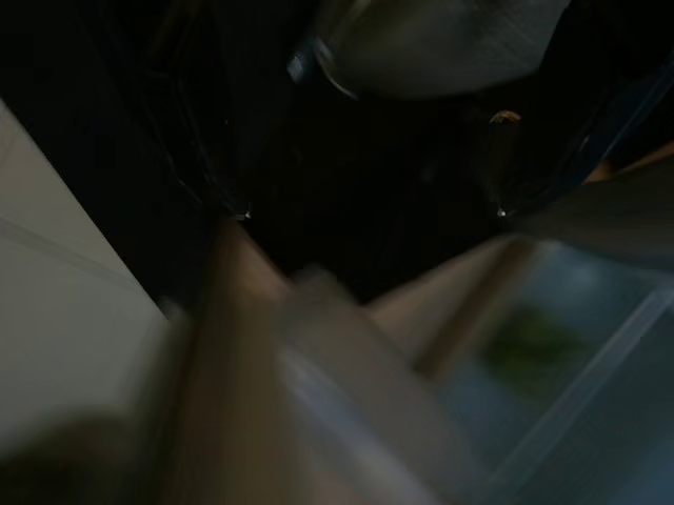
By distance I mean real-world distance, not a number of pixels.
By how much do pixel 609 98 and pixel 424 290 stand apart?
745 mm

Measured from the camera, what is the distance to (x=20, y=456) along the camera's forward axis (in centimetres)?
74.1

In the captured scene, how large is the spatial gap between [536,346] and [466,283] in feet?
0.56

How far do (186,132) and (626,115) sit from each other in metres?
0.08

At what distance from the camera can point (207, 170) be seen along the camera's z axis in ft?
0.30

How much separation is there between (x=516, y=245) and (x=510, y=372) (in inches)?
9.70

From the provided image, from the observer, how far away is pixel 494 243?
0.81 metres

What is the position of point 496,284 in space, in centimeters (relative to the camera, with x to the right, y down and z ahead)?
(31.5, 4.9, 81.6)

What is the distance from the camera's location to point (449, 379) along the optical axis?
31.86 inches

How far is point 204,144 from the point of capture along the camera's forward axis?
82mm

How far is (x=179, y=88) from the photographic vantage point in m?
0.07

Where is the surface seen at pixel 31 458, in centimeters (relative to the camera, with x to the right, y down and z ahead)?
(-55.7, 36.2, 74.4)

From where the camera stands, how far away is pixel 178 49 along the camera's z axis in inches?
2.75

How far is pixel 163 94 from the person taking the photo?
0.07 meters

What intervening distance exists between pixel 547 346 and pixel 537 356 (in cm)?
2.3

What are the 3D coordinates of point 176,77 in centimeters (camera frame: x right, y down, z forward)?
(-2.8, -3.2, 7.1)

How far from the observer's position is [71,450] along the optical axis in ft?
2.47

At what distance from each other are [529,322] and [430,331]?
0.19 meters
